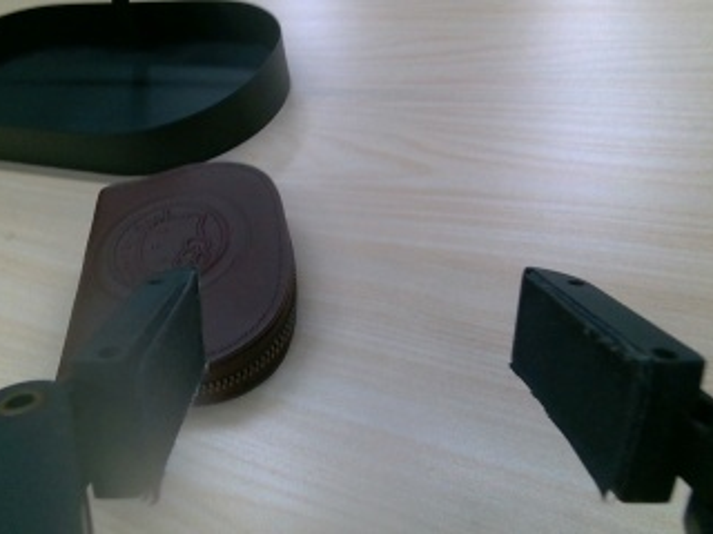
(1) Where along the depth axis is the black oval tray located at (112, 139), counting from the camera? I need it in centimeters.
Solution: About 24.6 centimeters from the camera.
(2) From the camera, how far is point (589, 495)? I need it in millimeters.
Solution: Roughly 146 millimeters.
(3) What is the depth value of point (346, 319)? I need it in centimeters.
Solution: 19.2 centimeters from the camera.
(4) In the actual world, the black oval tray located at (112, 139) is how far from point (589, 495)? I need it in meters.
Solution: Approximately 0.258 meters.
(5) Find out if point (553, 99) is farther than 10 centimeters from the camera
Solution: Yes
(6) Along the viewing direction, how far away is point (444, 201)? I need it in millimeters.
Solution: Roughly 228 millimeters from the viewpoint.
